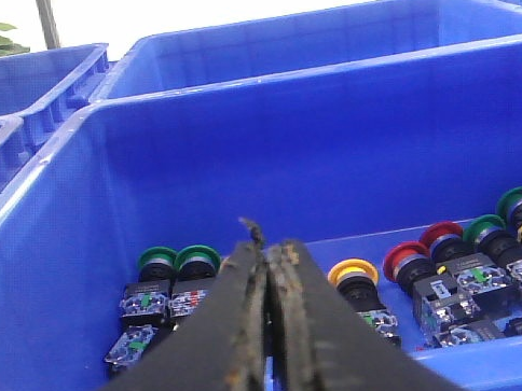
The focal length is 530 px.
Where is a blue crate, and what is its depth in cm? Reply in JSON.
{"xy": [395, 26], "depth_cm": 73.6}
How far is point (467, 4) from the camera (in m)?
0.642
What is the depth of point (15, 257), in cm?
26.1
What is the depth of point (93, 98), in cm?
45.0
